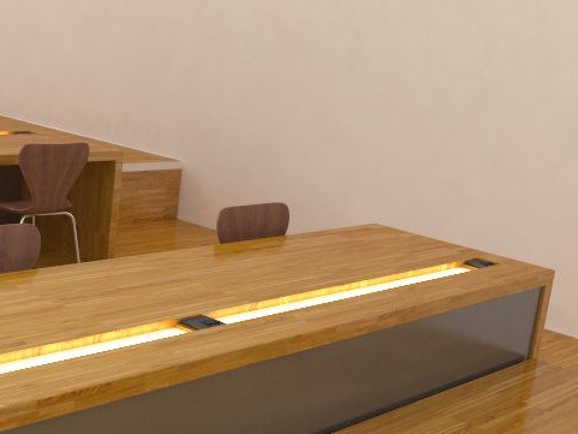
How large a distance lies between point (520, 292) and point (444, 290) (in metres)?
0.46

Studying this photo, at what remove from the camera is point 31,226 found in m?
3.04

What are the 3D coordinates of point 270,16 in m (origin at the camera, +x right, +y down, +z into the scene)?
(-0.11, -1.16, 6.26)

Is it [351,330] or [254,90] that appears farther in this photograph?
[254,90]

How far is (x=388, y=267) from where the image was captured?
348cm

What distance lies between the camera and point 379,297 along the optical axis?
3076mm

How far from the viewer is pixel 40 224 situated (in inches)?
224

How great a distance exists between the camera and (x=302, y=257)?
345 cm

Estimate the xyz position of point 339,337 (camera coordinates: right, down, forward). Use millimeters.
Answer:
(131, 313, 2770)

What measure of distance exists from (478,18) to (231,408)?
11.4 ft

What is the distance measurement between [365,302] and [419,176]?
2791 millimetres

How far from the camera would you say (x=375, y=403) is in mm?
3018

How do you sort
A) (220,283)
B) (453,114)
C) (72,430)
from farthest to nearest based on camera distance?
(453,114) → (220,283) → (72,430)

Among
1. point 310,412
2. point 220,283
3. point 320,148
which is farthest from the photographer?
point 320,148

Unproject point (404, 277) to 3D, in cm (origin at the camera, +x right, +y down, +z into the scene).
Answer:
(37, 19, 344)

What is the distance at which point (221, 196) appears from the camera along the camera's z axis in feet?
21.6

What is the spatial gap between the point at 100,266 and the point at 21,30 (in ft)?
16.7

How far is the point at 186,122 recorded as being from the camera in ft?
22.1

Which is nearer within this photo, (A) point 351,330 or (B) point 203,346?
(B) point 203,346

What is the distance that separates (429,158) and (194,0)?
1.92 m

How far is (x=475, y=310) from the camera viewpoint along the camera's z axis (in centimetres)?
338

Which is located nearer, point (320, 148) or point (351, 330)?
point (351, 330)

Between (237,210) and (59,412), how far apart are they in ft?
5.67
